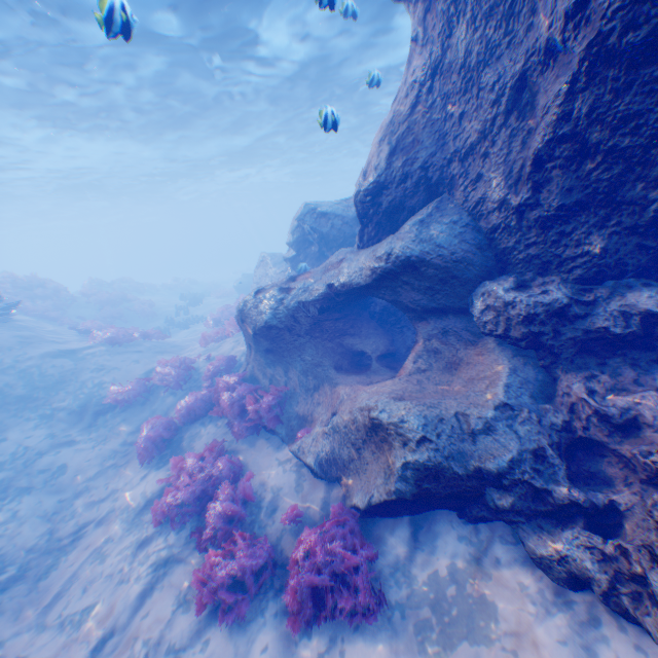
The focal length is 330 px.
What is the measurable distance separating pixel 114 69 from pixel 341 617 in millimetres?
21897

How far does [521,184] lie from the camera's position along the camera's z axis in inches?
196

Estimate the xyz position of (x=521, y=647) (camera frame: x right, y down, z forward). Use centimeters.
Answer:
(217, 358, 370)

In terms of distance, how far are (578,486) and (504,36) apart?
636cm

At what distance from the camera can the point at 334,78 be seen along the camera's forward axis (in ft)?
64.1

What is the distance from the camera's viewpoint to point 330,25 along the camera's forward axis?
14.5 meters

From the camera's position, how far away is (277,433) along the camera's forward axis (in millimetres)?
8336

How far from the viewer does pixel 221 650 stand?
4891 millimetres

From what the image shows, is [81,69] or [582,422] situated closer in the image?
[582,422]

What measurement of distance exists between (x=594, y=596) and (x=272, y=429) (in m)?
6.47

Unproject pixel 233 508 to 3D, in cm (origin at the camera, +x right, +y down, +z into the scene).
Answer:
(-188, 355, 652)

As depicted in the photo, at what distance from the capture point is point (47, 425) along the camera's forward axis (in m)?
10.4

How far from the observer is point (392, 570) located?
16.8 ft

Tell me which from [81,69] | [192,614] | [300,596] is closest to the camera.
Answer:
[300,596]

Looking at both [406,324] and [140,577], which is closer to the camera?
[140,577]

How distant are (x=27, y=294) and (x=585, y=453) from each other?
27025 millimetres

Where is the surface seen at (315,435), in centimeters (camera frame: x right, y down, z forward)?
(-31, 235, 725)

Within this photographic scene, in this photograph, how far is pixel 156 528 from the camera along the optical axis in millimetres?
7066

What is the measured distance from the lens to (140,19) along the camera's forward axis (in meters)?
12.4

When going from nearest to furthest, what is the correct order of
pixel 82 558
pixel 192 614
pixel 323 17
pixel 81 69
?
1. pixel 192 614
2. pixel 82 558
3. pixel 323 17
4. pixel 81 69

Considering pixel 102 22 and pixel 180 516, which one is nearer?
pixel 102 22

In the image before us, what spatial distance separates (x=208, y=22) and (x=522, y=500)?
60.7ft

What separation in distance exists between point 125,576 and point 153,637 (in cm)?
155
